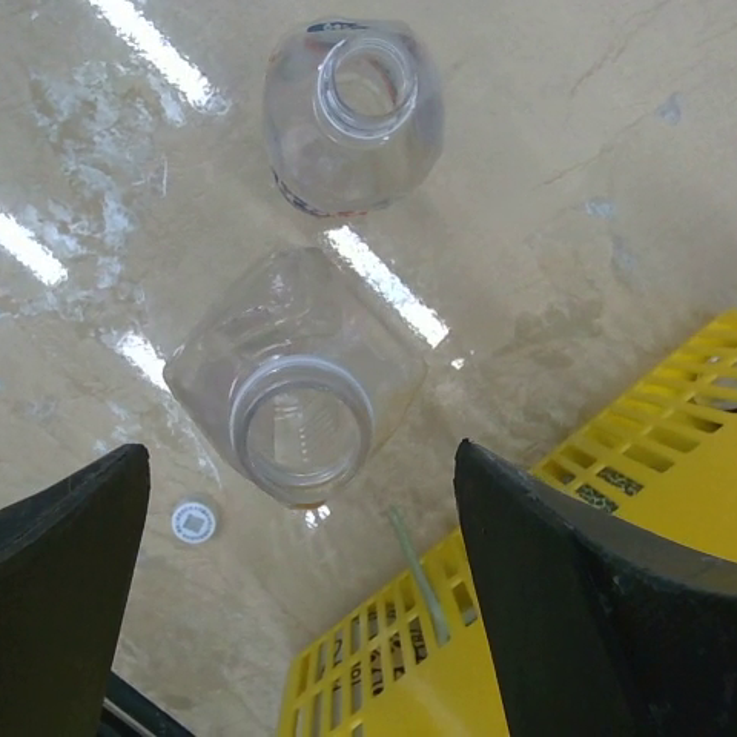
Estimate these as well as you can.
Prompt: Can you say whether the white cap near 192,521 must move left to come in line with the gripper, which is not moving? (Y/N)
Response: N.

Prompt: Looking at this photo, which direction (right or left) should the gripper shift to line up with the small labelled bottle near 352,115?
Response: right

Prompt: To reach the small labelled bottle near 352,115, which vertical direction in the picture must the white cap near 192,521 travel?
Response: up

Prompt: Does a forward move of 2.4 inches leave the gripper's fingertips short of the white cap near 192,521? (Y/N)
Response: Y.

